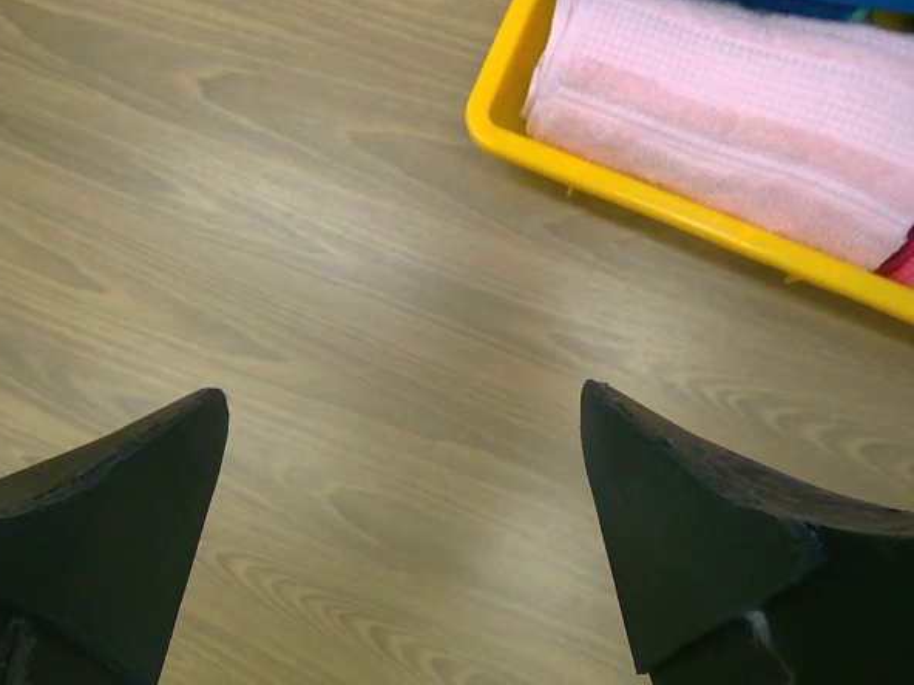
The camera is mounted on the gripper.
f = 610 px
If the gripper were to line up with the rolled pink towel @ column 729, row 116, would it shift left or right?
right
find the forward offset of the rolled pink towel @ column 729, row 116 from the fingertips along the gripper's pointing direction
roughly 15.5 cm
